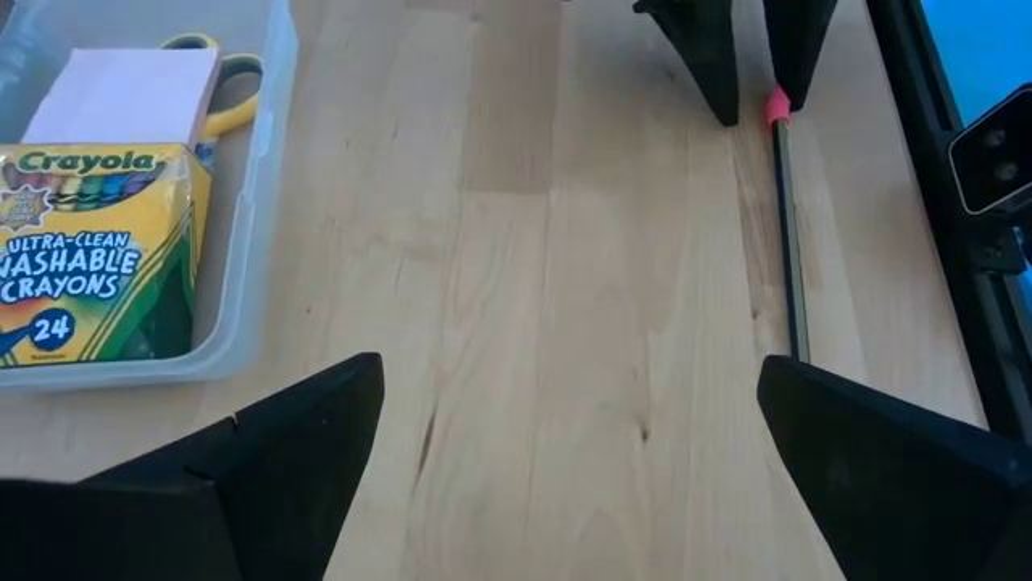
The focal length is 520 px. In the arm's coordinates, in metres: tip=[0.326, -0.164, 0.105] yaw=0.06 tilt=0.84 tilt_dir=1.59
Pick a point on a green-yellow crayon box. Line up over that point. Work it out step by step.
Green-yellow crayon box: pixel (97, 242)
Going straight down, the gripper lands at: (535, 475)
Gap right in the picture ≈ -0.177 m
Gap up in the picture ≈ 0.082 m
Picture right, in the arm's axes = (cos(yaw), sin(yaw)) = (cos(0.06), sin(0.06)) = (0.998, 0.060)
Picture up, in the arm's axes = (-sin(yaw), cos(yaw)) = (-0.060, 0.998)
Move = gap right × picture right + gap up × picture up = -0.177 × (0.998, 0.060) + 0.082 × (-0.060, 0.998) = (-0.182, 0.071) m
Target = tip + move = (0.326, -0.164) + (-0.182, 0.071) = (0.144, -0.093) m
Length of the move = √((-0.182)² + 0.071²) = 0.195 m
Lined up to begin with (within 0.02 m)? 0.195 ≥ 0.02, so no
